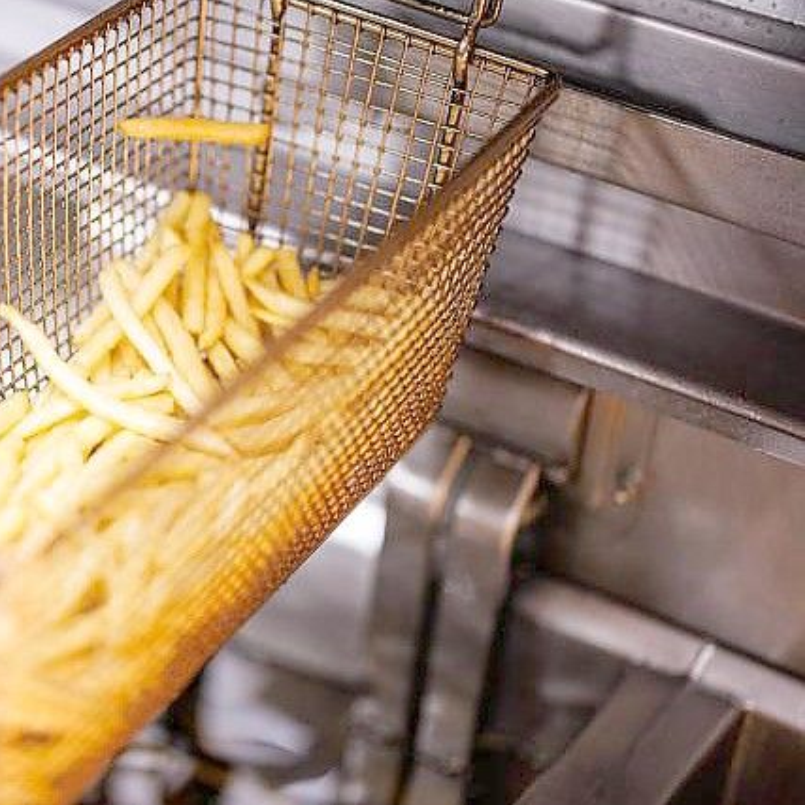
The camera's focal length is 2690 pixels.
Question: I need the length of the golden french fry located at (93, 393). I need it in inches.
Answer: 3.6

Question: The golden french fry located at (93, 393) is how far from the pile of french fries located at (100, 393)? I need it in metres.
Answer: 0.003

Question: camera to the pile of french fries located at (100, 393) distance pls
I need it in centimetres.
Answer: 94.5

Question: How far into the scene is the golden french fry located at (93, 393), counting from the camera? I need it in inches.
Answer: 37.1

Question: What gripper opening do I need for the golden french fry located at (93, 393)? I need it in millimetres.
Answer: 8

